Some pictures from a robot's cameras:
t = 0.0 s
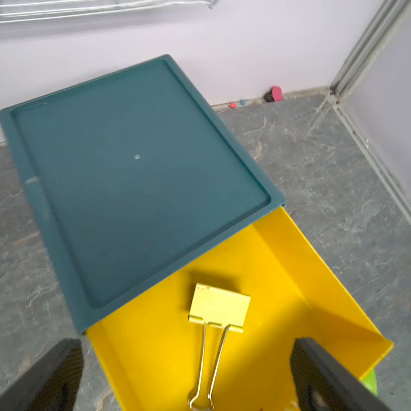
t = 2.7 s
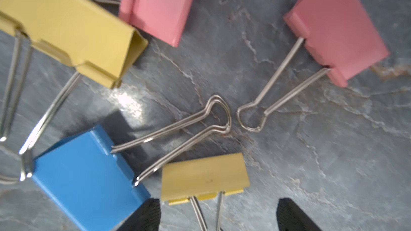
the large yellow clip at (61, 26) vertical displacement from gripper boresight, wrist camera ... 3 inches up.
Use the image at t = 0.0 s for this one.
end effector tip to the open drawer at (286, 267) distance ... 8 inches.
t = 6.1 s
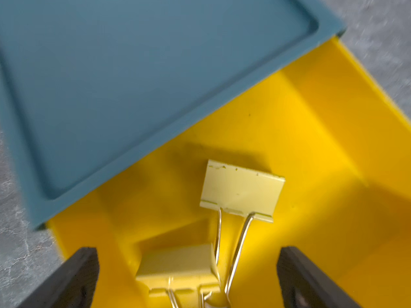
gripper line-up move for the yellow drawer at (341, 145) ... 5 inches right / 0 inches up.
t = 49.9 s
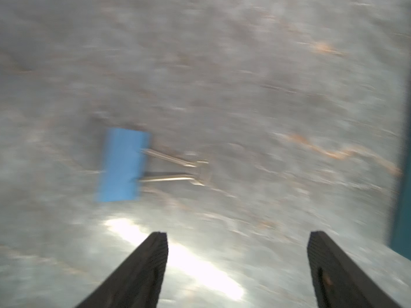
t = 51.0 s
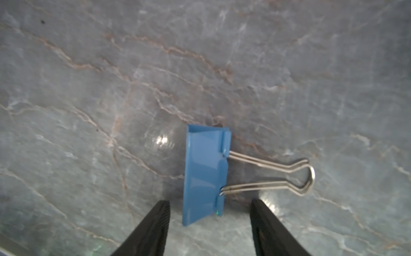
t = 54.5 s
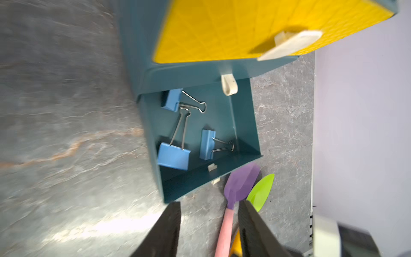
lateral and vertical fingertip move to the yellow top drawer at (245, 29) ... 1 inch right / 4 inches up.
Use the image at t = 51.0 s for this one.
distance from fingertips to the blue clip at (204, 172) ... 1 inch.
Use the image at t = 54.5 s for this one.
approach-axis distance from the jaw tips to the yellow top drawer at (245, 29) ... 1 inch.
